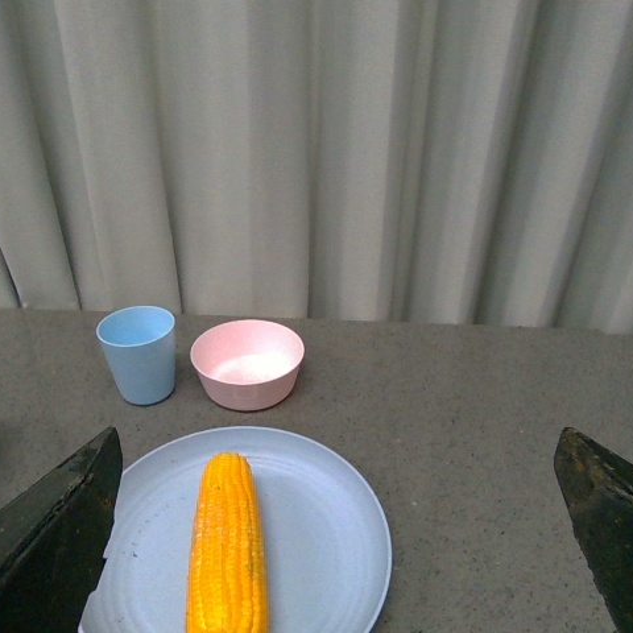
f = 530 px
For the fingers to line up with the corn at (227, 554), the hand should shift 45 mm to the left.
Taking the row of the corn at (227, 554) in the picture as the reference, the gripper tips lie above it.
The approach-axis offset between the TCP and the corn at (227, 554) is 143 mm.
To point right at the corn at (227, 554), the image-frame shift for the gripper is down.
